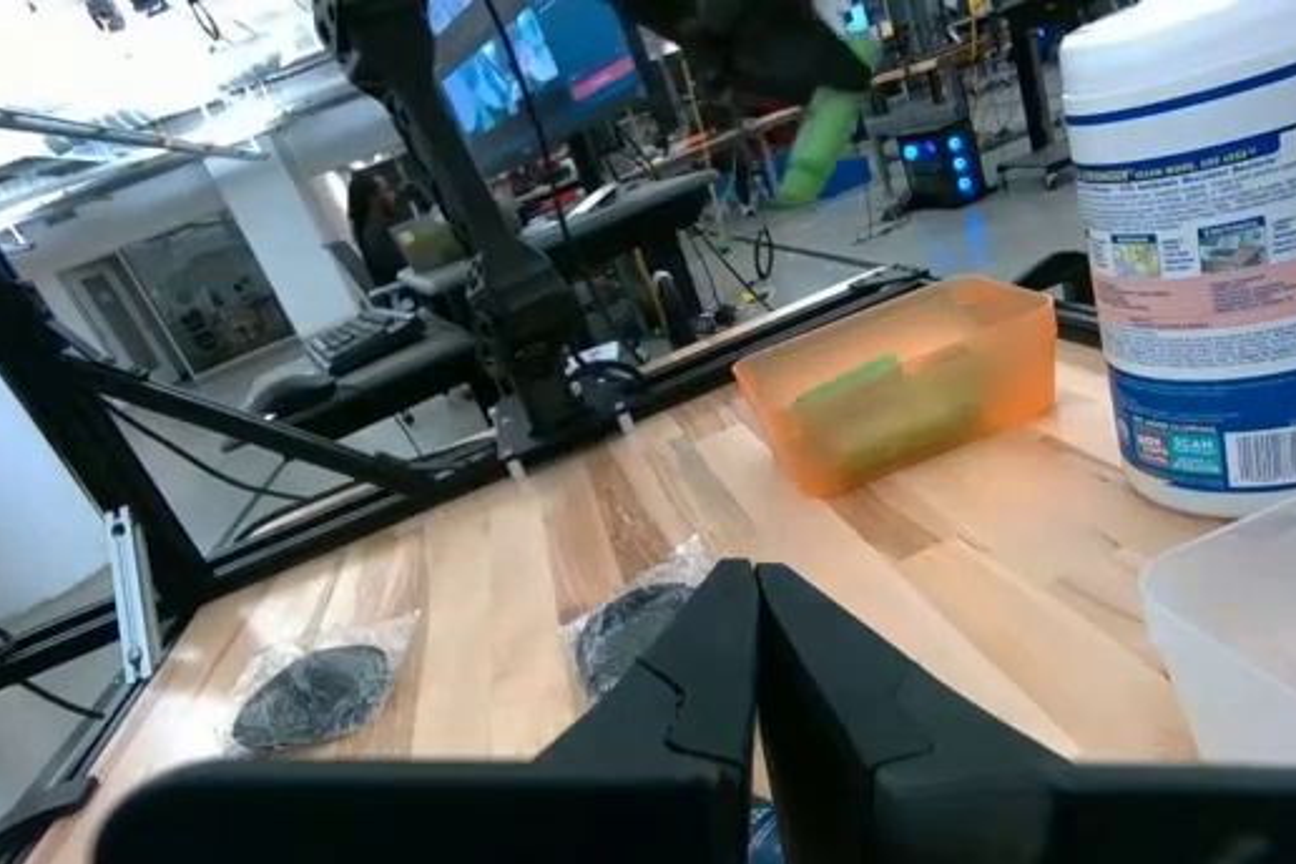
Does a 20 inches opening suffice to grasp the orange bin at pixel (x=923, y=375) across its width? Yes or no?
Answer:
Yes
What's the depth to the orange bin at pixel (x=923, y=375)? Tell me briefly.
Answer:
It's about 18.7 inches away.
